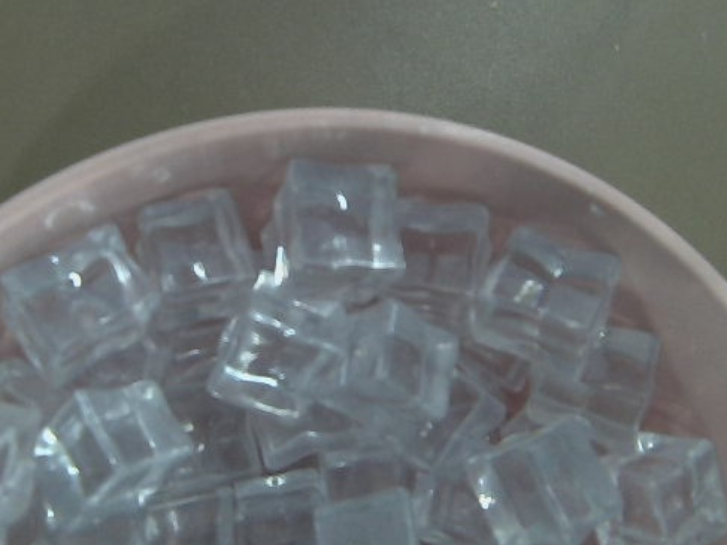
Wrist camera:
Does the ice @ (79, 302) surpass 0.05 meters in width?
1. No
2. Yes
1
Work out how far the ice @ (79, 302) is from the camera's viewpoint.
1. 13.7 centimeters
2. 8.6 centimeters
1
